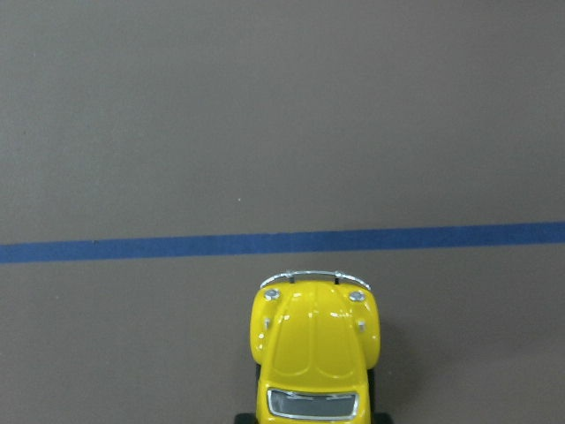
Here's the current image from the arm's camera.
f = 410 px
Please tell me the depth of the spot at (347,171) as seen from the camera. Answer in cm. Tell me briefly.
Approximately 20.9 cm.

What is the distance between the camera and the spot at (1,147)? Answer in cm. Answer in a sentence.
It's roughly 22.3 cm from the lens.

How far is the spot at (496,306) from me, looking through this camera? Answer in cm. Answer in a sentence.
I'd say 18.7 cm.

